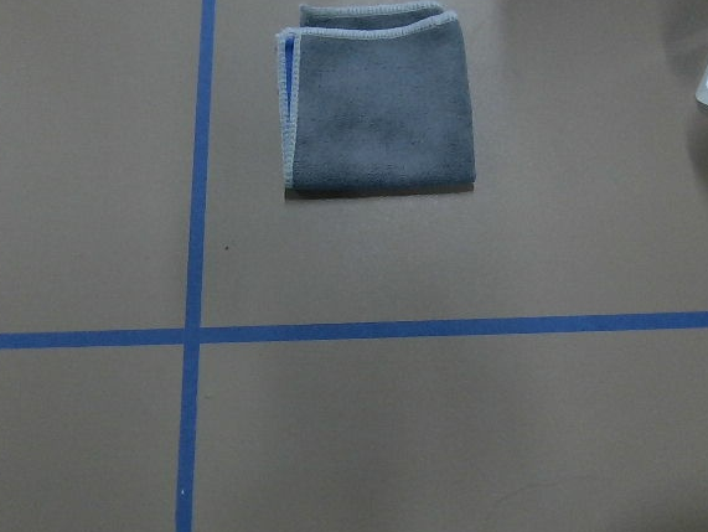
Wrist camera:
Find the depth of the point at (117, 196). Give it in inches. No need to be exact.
15 inches

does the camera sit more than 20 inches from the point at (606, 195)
no

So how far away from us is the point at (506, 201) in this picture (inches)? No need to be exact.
15 inches

